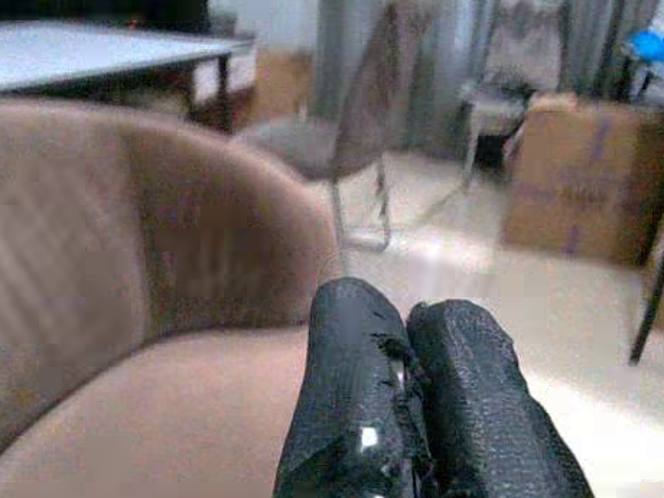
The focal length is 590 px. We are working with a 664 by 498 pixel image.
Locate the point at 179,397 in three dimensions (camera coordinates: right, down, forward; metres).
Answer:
(-0.198, 0.193, 0.766)

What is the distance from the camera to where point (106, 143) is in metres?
0.874

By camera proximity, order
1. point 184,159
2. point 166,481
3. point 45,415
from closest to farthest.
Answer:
point 166,481
point 45,415
point 184,159

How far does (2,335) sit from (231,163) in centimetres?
39.2

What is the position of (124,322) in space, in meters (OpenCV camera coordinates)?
(-0.299, 0.107, 0.861)

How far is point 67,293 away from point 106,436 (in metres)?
0.198

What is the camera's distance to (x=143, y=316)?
2.919 feet

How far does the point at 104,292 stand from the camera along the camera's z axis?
83.0 cm

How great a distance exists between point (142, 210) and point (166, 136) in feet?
0.402

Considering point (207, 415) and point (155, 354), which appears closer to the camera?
point (207, 415)

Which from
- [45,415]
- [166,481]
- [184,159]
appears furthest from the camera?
[184,159]

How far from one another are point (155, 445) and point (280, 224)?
373 mm

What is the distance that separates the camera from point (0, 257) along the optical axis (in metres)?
0.719

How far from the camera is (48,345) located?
75.5cm

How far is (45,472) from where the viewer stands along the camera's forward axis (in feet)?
2.155

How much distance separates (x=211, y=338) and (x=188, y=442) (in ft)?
0.854

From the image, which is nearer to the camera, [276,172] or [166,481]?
[166,481]

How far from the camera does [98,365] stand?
829 millimetres

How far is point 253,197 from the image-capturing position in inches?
35.69

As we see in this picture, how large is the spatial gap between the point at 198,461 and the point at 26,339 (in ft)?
0.874

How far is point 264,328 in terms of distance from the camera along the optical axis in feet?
3.135

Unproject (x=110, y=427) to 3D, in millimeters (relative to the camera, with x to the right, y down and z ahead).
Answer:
(-269, 217, 719)
